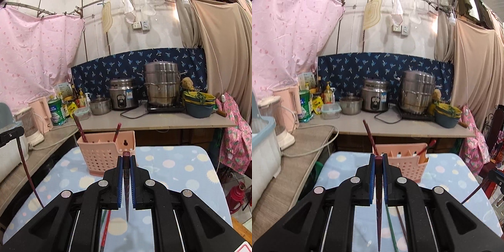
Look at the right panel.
What distance is the spot at (418, 71) from the camera at? Reply in plain English.
Its depth is about 76.9 centimetres.
Is the spot at (336, 97) nearer the camera than the spot at (306, 52), or is it the reverse? Reply in plain English.
Pretty sure it's the spot at (306, 52).
So how far is the spot at (430, 135) from the spot at (332, 49)? Reply in plain English.
Around 126.6 centimetres.
From the spot at (429, 112), how far is the spot at (306, 52)? Reply in plain English.
I'd say 121.8 centimetres.
Of the spot at (332, 49) and the spot at (430, 135), which lies nearer to the camera? Reply in plain English.
The spot at (430, 135) is closest.
